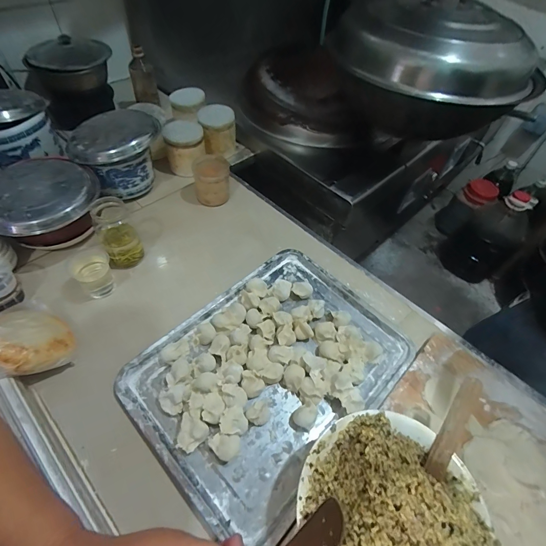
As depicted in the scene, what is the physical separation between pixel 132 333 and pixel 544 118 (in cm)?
209.9

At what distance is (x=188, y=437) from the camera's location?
0.46m

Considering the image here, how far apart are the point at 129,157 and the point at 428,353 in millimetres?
699

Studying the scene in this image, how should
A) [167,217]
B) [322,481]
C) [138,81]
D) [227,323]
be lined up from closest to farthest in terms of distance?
[322,481], [227,323], [167,217], [138,81]

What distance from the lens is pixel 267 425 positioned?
502 millimetres

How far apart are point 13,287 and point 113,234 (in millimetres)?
187

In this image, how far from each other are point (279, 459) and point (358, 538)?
181 millimetres

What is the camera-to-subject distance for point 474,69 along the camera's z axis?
2.198ft

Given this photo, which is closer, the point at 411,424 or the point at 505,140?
the point at 411,424

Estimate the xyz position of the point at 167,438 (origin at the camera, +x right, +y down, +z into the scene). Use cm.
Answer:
(-15.5, 24.4, 47.4)

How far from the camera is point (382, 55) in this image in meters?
0.76

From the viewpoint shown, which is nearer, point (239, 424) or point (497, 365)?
point (239, 424)

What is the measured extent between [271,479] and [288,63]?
114.2 centimetres

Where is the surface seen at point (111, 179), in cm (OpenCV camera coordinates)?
(-34.7, -20.3, 69.4)

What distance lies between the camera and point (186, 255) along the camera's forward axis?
2.330 feet

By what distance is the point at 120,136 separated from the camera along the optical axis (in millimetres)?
682

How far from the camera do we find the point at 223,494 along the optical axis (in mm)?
441

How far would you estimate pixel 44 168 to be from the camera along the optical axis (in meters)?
0.64

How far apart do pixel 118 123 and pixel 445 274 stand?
5.366 ft

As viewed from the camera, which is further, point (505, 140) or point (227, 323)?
point (505, 140)

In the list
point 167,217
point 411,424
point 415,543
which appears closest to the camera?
point 415,543

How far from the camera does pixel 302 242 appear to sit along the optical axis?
2.408 ft

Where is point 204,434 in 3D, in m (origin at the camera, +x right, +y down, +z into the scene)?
(-0.099, 0.232, 0.464)
